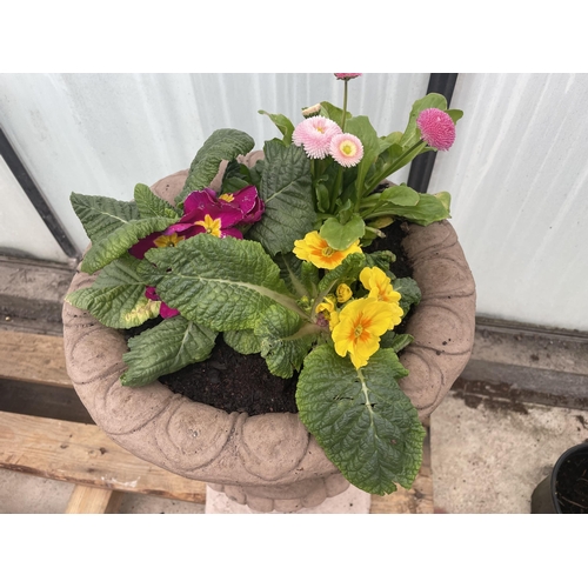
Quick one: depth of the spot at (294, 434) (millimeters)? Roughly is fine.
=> 781 mm, roughly.
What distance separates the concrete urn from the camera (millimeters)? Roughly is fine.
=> Looks like 779 mm.
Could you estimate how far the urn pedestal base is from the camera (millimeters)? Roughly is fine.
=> 1039 mm or so.
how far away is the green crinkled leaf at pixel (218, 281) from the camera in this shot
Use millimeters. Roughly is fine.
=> Estimated at 802 mm.
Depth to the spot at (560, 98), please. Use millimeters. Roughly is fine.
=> About 1000 mm from the camera.
